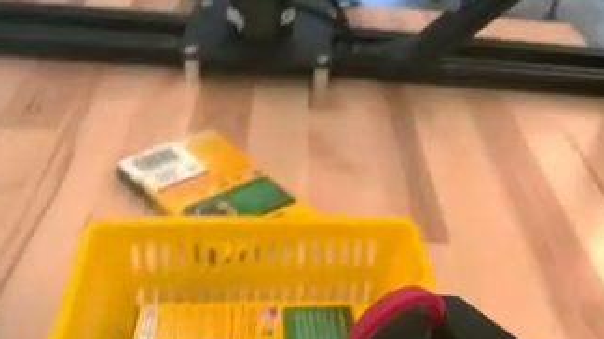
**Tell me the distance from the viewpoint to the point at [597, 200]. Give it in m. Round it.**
It's about 0.42 m away.

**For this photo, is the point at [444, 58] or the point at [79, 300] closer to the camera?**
The point at [79, 300] is closer to the camera.

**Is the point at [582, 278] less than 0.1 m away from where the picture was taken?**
No.

